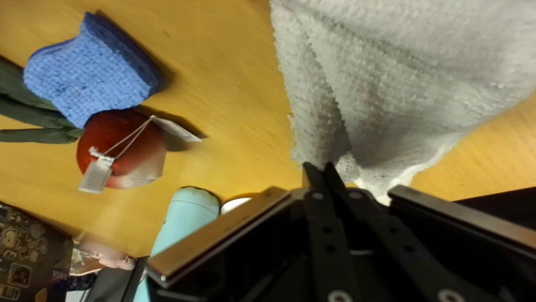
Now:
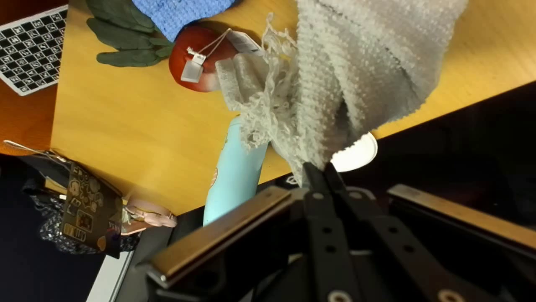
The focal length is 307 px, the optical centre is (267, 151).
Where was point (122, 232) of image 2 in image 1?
[74, 273]
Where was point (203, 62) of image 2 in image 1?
[112, 164]
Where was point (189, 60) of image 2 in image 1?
[94, 161]
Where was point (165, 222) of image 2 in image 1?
[121, 265]
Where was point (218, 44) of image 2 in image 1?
[134, 139]
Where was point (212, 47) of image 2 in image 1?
[126, 144]
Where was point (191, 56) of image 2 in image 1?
[95, 157]
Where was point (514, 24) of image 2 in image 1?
[482, 140]
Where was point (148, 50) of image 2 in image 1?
[58, 131]
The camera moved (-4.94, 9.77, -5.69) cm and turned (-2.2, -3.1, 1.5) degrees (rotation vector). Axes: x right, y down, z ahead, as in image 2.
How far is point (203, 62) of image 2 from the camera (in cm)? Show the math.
Match in image 1: (112, 164)
Lens distortion: small
With the camera's turn undone = (112, 164) rotated by (2.2, 3.1, -1.5) degrees = (133, 156)
Disparity in y = 156 - 62 = 94 px
Pixels from centre = 156 - 151 = 5 px
Depth = (focal length · move down - pixels from centre · move ahead) / disparity = (307 · 9.77 - 5 · (-5.69)) / 94 = (2999.39 - (-28.45)) / 94 = 3027.84 / 94 = 32.2 cm
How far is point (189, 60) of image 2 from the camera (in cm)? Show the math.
Match in image 1: (94, 161)
Lens distortion: small
With the camera's turn undone = (94, 161) rotated by (2.2, 3.1, -1.5) degrees = (116, 153)
Disparity in y = 153 - 60 = 93 px
Pixels from centre = 153 - 151 = 2 px
Depth = (focal length · move down - pixels from centre · move ahead) / disparity = (307 · 9.77 - 2 · (-5.69)) / 93 = (2999.39 - (-11.38)) / 93 = 3010.77 / 93 = 32.4 cm
